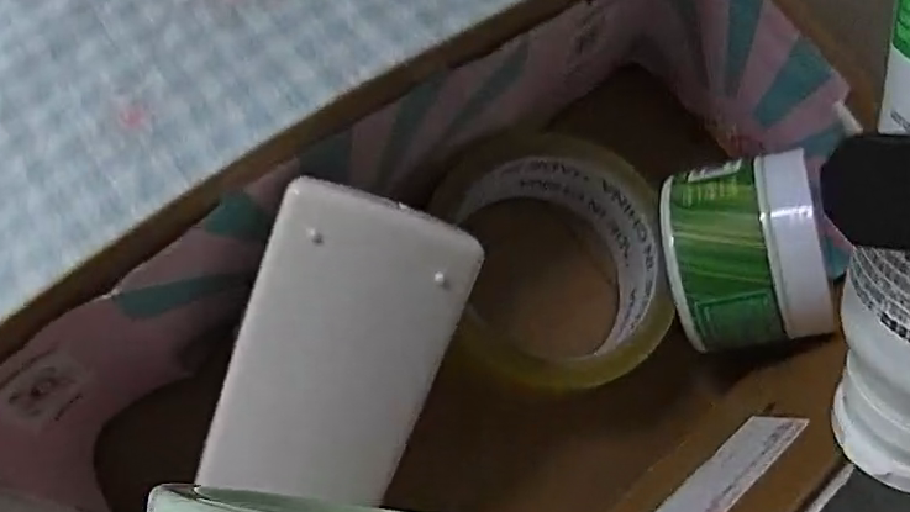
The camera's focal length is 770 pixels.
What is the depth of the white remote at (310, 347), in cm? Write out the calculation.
Physical size ≈ 5.5 cm
Opposite edges: (241, 324), (427, 388)
Size in the image = √((427 - 241)² + (388 - 324)²) = 197 px
Distance = focal length × physical size / size in the image = 770 × 5.5 / 197 = 21.5 cm
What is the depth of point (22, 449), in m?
0.215
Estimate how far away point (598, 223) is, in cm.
29.9
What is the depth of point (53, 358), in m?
0.206
